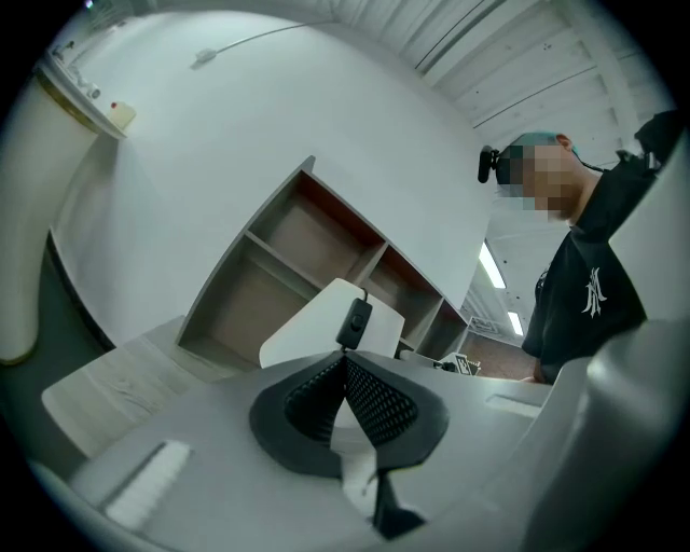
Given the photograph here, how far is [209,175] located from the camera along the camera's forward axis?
38.6 centimetres

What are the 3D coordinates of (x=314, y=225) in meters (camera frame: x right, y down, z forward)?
(-0.100, -0.155, 0.503)

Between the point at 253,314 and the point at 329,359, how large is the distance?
44.6 centimetres

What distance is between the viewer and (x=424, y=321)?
1.737 feet

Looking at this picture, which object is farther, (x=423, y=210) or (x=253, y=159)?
(x=423, y=210)

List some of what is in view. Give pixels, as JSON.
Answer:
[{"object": "shade", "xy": [314, 325]}]

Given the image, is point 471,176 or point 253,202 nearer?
point 253,202

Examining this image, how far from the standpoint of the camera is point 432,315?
1.689 ft

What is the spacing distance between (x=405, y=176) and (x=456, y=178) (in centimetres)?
41.9

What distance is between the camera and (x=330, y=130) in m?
0.517

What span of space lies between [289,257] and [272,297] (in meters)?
0.132

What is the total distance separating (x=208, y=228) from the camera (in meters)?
0.401

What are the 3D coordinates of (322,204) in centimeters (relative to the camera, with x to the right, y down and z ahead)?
(-6.9, -21.1, 46.6)

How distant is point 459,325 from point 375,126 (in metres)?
0.976

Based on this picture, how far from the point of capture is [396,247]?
1.464ft

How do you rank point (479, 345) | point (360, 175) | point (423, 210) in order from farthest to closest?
point (479, 345)
point (423, 210)
point (360, 175)

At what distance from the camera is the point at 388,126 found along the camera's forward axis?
1.981ft

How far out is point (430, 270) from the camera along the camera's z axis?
688mm
